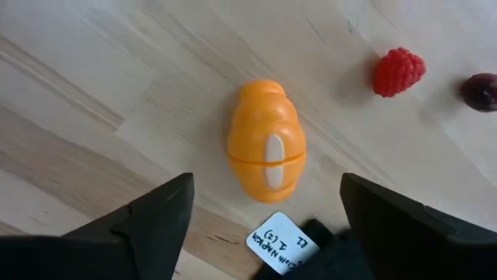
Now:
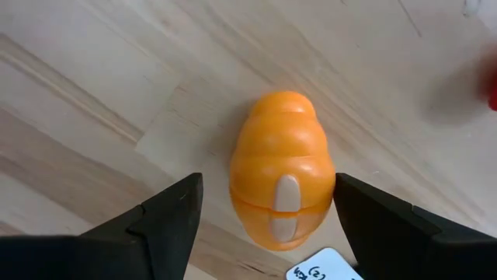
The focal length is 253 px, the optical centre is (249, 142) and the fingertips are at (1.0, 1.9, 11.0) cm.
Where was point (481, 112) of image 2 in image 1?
[369, 96]
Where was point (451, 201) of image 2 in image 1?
[362, 165]
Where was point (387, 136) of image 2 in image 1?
[311, 116]
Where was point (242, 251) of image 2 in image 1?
[209, 222]
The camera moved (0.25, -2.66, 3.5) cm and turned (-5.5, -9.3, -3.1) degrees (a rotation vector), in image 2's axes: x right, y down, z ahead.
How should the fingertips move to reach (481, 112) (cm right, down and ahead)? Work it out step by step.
Match in image 1: (369, 96)
Lens distortion: small
Without the rotation = (369, 96) rotated by (5.5, 9.3, 3.1) degrees = (431, 73)
Disparity in x = 431 - 481 = -50 px
Pixels from centre = 431 - 249 = 182 px
Depth = (focal length * move right - pixels from centre * move ahead) / disparity = (253 * 0.25 - 182 * 3.5) / (-50) = (63.25 - 637) / (-50) = -573.75 / (-50) = 11.5 cm
Right of the camera ~ 10.7 cm
Down from the camera ~ -1.4 cm
From the fingertips = (right, down, depth) - fingertips = (10.7, -1.4, 11.5) - (1.0, 1.9, 11.0) = (9.7, -3.3, 0.5) cm
If I closed now, would that point be between the fingertips? no
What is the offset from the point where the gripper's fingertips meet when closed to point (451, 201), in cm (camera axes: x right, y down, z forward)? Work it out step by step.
Match in image 1: (362, 165)
Lens distortion: small
Without the rotation = (362, 165) rotated by (5.5, 9.3, 3.1) degrees = (414, 149)
Disparity in y = 149 - 201 = -52 px
Pixels from centre = 149 - 142 = 7 px
Depth = (focal length * move down - pixels from centre * move ahead) / disparity = (253 * (-2.66) - 7 * 3.5) / (-52) = (-672.98 - 24.5) / (-52) = -697.48 / (-52) = 13.4 cm
Right of the camera ~ 10.9 cm
Down from the camera ~ 3.2 cm
From the fingertips = (right, down, depth) - fingertips = (10.9, 3.2, 13.4) - (1.0, 1.9, 11.0) = (9.9, 1.3, 2.4) cm
If I closed now, would that point be between the fingertips? no
